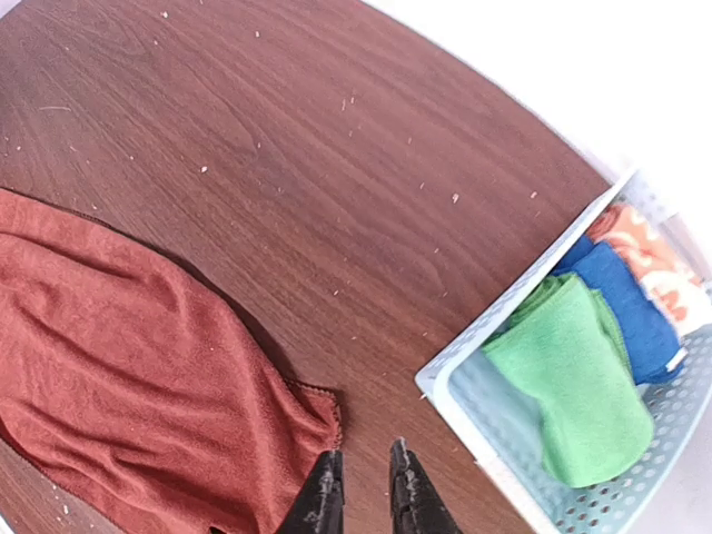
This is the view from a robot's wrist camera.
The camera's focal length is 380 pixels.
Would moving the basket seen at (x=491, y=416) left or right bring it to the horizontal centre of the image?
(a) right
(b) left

(b)

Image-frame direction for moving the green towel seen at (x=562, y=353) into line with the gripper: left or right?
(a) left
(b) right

(a)

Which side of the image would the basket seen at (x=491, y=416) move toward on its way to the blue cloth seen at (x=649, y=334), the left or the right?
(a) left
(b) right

(b)

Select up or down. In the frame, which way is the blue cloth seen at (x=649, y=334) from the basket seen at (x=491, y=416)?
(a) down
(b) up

(b)

